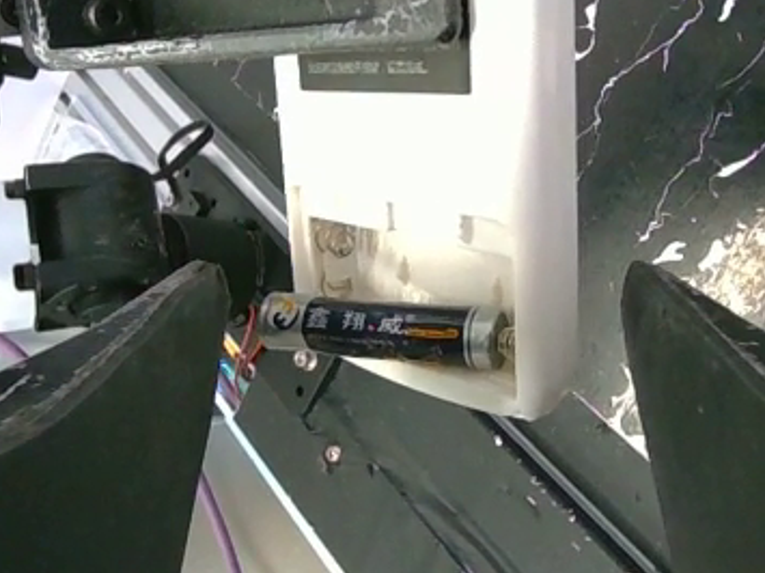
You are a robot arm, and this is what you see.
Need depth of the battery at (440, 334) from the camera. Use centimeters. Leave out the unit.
12.9
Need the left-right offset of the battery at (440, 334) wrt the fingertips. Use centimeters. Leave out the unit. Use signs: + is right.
0.2
